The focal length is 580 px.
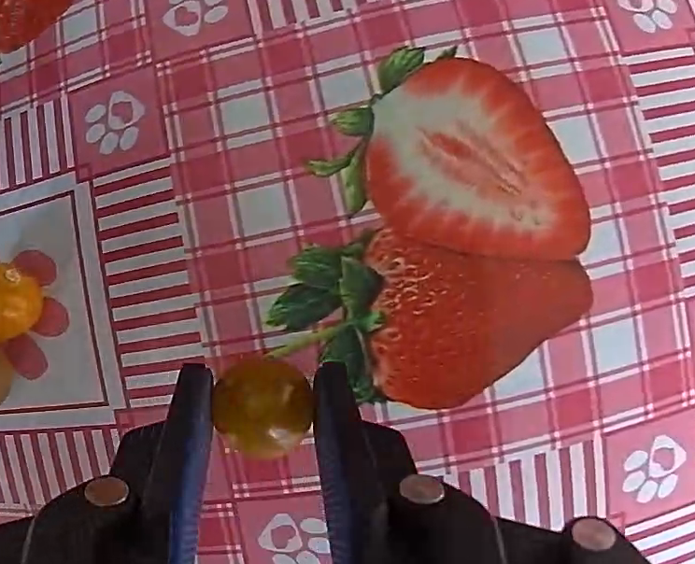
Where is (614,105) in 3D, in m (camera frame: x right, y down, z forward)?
(0.071, -0.044, 0.134)

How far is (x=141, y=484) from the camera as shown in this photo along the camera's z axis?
0.079m

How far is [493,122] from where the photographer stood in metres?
0.137

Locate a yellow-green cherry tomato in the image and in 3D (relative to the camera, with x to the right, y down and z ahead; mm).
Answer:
(263, 407), at (-16, 26, 114)

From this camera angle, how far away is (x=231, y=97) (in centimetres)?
14.4

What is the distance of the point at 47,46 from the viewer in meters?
0.150

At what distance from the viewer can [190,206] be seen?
14.5cm

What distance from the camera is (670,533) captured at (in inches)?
5.16

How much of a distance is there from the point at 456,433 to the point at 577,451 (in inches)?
1.29

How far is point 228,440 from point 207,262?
0.047m

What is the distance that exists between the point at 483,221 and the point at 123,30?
114 millimetres

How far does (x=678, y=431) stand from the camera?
13.2 centimetres

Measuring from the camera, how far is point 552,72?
135 millimetres

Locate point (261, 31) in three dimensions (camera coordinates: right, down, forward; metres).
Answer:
(-0.022, -0.067, 0.144)

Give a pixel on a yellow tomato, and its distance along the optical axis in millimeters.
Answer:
[5,301], 135 millimeters

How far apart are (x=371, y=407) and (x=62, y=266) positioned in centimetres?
9.4

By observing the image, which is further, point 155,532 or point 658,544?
point 658,544
